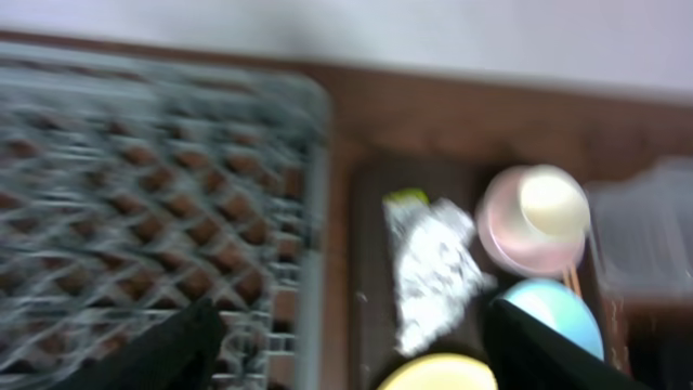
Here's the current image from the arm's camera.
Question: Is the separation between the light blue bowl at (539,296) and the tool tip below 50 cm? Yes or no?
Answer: yes

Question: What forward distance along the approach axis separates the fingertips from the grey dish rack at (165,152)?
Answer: 29.1 cm

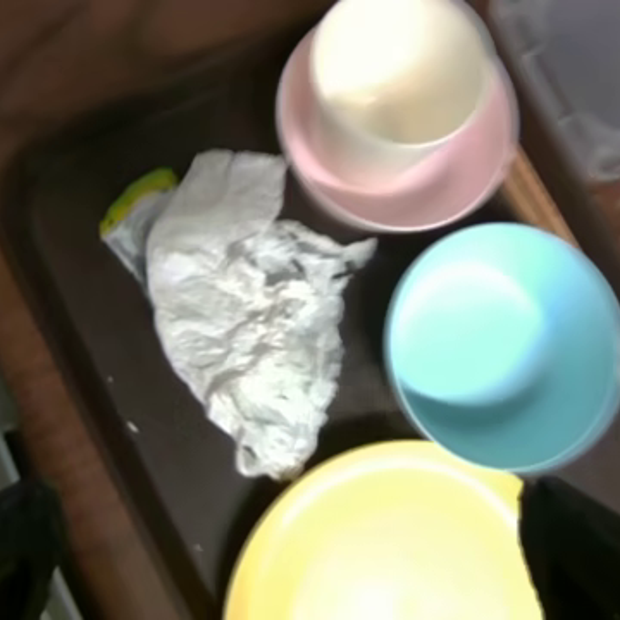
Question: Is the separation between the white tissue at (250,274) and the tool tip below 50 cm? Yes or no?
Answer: yes

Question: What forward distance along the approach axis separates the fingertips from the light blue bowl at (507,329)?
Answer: 20.7 cm

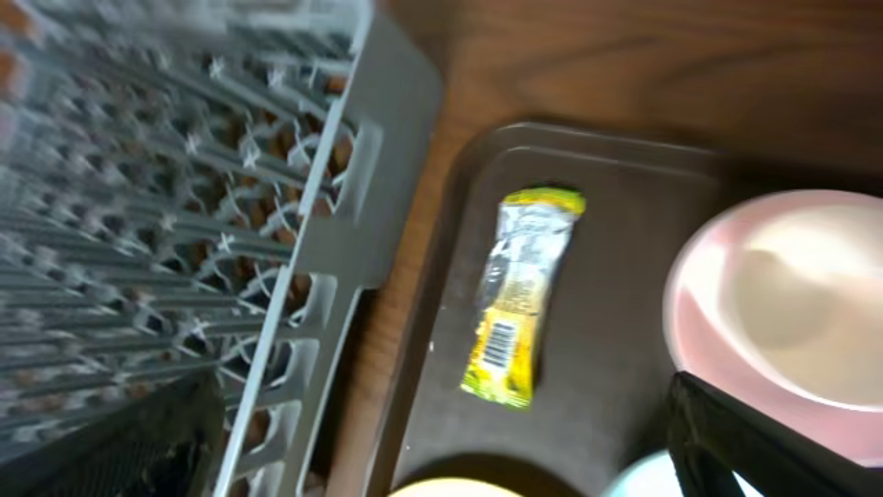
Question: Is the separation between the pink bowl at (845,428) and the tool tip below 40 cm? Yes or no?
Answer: yes

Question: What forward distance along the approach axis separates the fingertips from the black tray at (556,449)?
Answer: 12.5 cm

